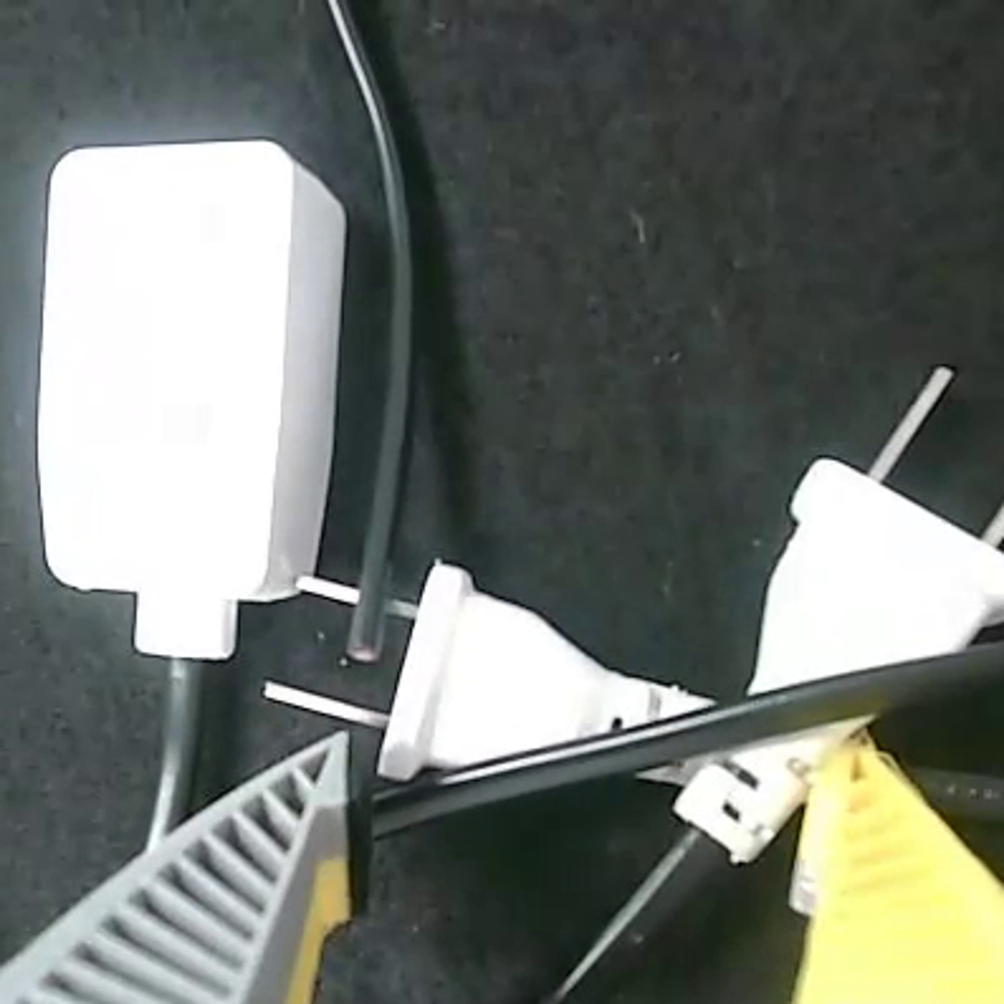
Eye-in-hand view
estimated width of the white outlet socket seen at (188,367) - 3.4 centimetres
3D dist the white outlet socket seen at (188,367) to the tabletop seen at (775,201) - 6.8 centimetres
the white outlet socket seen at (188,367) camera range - 12.6 centimetres
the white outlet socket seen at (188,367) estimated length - 5.7 centimetres
